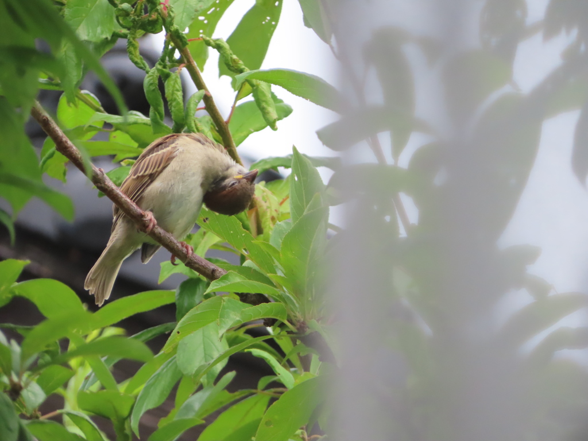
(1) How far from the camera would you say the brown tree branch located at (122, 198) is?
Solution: Approx. 0.60m
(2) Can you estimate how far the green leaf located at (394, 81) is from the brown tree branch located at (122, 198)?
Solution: Approx. 0.24m
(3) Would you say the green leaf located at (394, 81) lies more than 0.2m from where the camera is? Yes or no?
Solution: Yes
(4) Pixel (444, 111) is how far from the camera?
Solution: Approx. 0.42m
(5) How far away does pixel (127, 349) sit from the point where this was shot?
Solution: Approx. 0.44m
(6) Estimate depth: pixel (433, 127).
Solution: Approx. 0.42m
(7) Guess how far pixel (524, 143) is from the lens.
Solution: Approx. 0.41m
